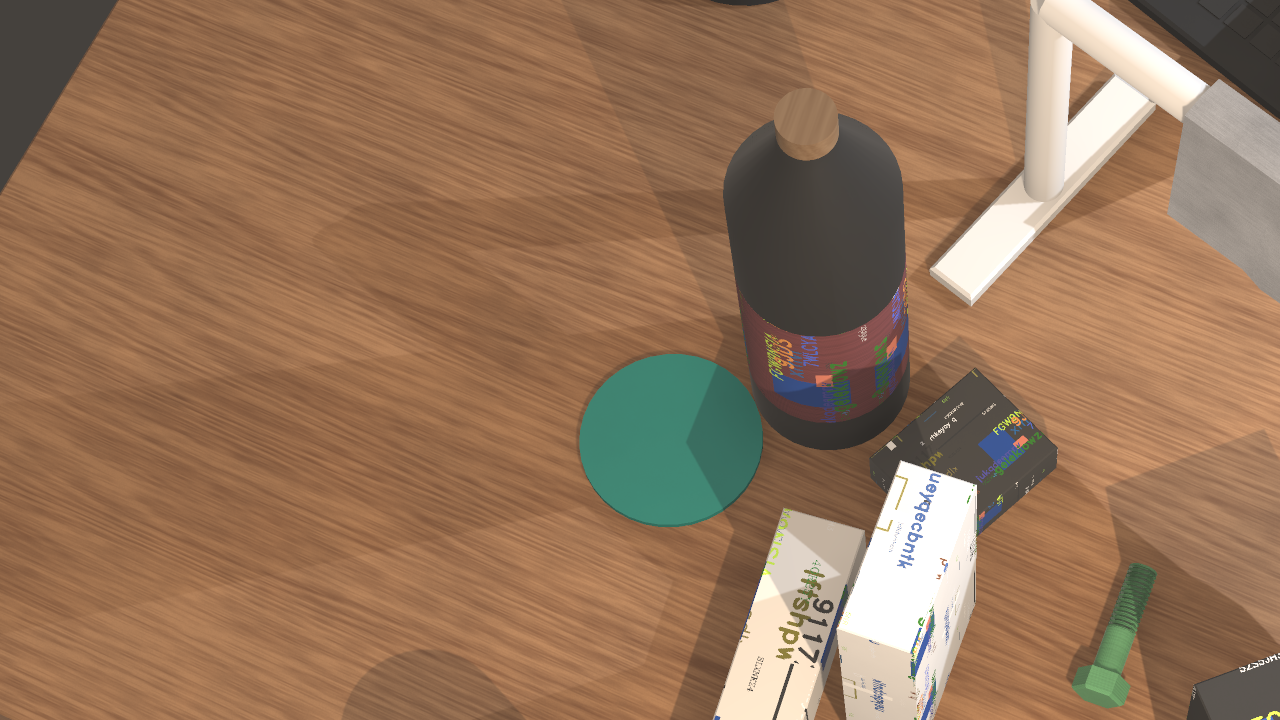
Is the separation between the coaster at (671,440) and the camera under 98 cm? Write 1 for yes and 0 for no.
=> 0
Estimate how far the coaster at (671,440) lies from the bottle at (820,273) in the physical scene. I need it in centimetres.
=> About 24 cm.
Let me know the depth of the bolt at (1116,642). I need it in centimetres.
=> About 173 cm.
The surface at (809,525) from the box at (973,446), distance (centimetres)?
=> About 10 cm.
What's the range from the camera to the bottle at (820,273) (centimetres)?
=> About 160 cm.
